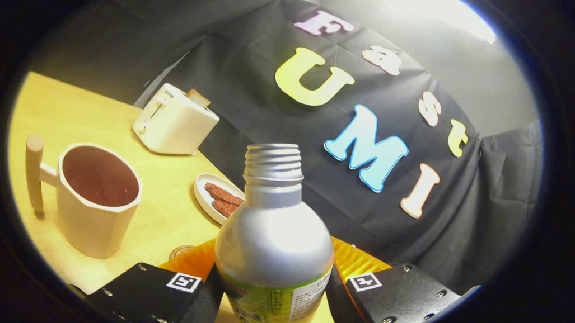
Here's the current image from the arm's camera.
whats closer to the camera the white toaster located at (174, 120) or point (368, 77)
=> The white toaster located at (174, 120).
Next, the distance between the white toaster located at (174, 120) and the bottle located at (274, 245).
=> Roughly 388 mm.
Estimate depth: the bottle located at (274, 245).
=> Roughly 73 mm.
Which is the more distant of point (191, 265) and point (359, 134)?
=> Point (359, 134).
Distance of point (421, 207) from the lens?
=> Roughly 703 mm.
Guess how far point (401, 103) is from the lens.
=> Roughly 731 mm.
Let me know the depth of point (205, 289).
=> Roughly 61 mm.
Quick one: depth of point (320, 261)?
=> Roughly 77 mm.
